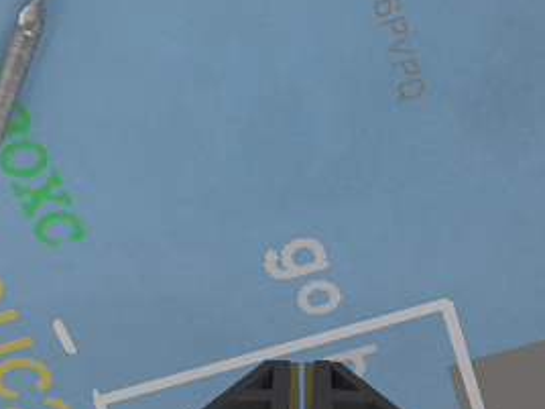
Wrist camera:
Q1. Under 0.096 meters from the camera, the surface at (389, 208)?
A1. no

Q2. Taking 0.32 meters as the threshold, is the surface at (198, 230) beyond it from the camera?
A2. no

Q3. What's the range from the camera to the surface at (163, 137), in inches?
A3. 6.7 inches

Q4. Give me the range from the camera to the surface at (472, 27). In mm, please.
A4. 159 millimeters

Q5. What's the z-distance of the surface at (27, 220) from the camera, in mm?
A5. 180 millimeters

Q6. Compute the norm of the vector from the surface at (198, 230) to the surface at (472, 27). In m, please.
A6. 0.074 meters

